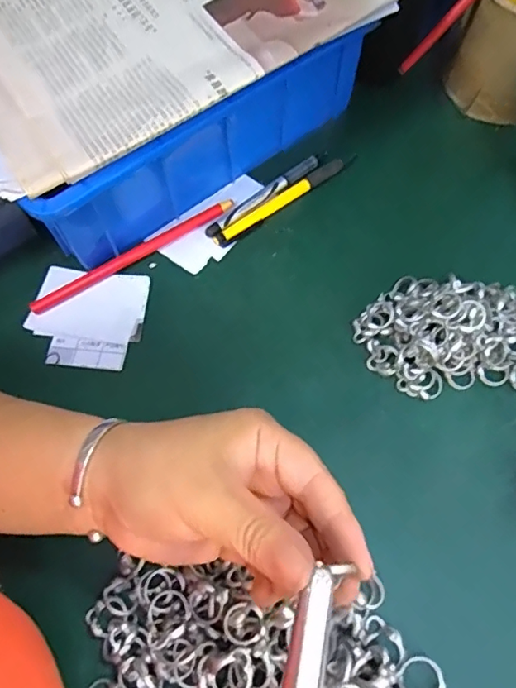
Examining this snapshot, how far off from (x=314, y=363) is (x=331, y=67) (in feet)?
0.729

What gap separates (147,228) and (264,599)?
0.928 ft

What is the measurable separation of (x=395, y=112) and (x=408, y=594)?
37.8cm

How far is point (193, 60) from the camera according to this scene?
32.5 cm

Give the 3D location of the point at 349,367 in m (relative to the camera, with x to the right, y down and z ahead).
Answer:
(0.062, 0.016, 0.349)

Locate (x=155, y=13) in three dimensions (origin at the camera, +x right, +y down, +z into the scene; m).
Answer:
(-0.069, -0.222, 0.343)

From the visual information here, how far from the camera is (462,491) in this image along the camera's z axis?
31.8cm

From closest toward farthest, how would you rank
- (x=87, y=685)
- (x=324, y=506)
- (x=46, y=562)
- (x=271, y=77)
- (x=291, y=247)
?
(x=324, y=506) < (x=87, y=685) < (x=46, y=562) < (x=271, y=77) < (x=291, y=247)

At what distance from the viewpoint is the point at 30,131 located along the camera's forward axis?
12.64 inches

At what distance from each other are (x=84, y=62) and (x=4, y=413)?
9.38 inches

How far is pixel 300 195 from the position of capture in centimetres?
40.7

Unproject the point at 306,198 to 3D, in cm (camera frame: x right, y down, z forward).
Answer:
(3.9, -11.6, 40.6)

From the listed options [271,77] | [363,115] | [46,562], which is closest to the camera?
[46,562]

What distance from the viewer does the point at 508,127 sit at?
43.0 centimetres

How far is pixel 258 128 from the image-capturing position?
0.384 m

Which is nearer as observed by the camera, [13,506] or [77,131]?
[13,506]

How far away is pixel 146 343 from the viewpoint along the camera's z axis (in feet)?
1.190

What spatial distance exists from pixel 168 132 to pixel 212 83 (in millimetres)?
41

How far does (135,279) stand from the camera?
0.380m

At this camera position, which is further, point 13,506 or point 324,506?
point 13,506

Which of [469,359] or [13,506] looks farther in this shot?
[469,359]

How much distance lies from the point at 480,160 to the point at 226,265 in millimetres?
234

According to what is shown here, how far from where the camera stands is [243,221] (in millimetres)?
394
